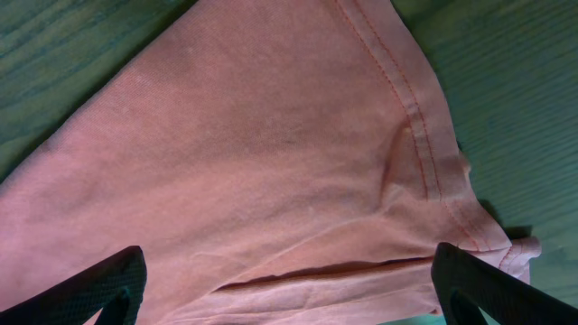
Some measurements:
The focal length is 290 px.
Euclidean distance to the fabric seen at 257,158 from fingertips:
7.8 cm.
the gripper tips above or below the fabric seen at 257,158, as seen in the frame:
Below.
